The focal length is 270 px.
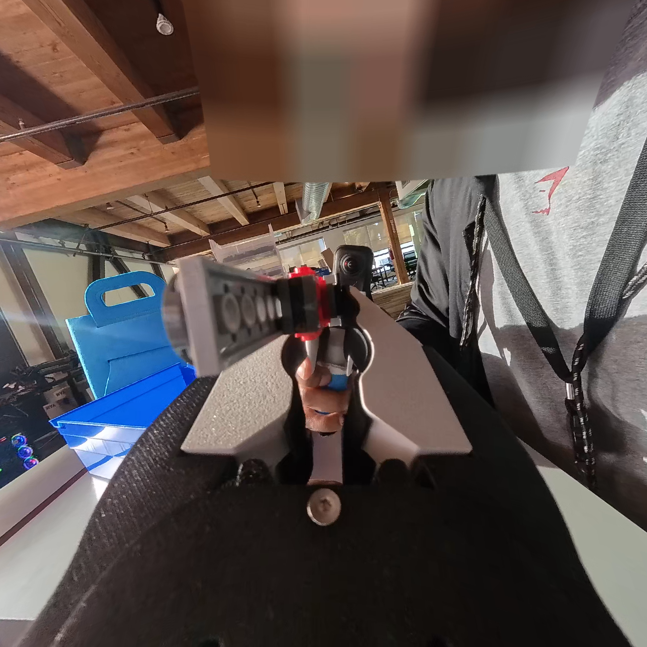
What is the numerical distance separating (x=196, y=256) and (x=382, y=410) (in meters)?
0.058

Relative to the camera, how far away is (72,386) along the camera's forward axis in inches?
137.48

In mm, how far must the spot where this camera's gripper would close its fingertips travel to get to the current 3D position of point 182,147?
4360

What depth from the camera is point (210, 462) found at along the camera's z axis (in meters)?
0.062

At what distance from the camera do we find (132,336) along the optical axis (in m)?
0.643

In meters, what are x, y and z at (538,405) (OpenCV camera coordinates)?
(0.197, 0.075, 0.248)

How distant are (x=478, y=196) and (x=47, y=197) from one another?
501.6 centimetres

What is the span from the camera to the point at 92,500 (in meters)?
0.353

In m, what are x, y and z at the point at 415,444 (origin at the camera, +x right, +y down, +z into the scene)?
(0.022, 0.029, 0.065)

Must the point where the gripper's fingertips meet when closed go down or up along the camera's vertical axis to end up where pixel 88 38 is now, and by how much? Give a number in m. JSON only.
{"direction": "up", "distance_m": 2.080}

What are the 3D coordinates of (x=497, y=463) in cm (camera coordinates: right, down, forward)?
(3.9, 3.1, 6.1)

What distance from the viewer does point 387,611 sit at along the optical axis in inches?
1.54

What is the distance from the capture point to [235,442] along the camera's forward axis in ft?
0.214

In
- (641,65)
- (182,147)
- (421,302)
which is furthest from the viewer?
(182,147)

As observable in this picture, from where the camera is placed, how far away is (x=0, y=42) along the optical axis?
2.133 m

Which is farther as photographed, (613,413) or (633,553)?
(613,413)

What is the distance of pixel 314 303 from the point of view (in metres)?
0.092

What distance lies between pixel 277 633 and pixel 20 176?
532.2 cm

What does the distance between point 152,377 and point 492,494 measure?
1.966 feet

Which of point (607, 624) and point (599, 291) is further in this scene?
point (599, 291)

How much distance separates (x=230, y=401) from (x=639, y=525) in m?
0.279

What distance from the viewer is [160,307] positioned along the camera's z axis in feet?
2.107

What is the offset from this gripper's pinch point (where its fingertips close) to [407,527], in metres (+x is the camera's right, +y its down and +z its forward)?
(0.014, 0.052, -0.105)

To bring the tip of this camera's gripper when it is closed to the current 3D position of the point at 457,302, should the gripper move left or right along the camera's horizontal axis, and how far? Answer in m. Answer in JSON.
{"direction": "right", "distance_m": 0.173}

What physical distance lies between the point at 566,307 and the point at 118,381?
0.817 metres

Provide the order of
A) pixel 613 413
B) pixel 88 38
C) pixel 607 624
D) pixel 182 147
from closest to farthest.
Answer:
pixel 607 624 < pixel 613 413 < pixel 88 38 < pixel 182 147

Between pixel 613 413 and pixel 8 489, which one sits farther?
pixel 8 489
